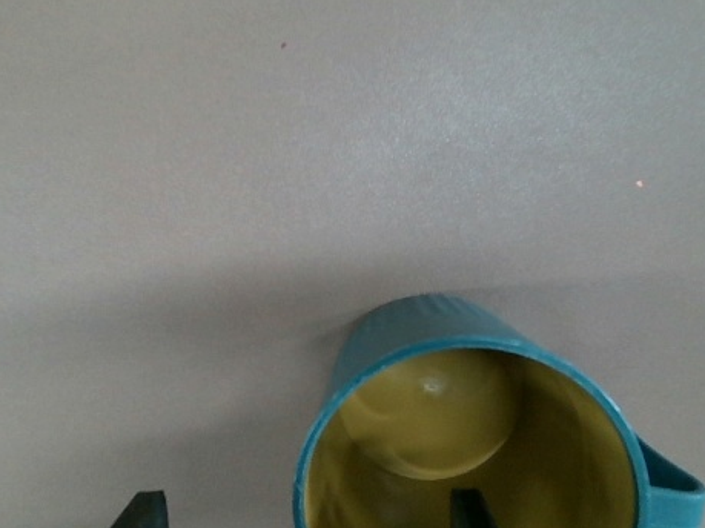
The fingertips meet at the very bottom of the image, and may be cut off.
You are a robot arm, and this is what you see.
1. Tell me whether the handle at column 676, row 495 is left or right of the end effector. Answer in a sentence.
Aligning the TCP with the handle at column 676, row 495 requires a shift to the right.
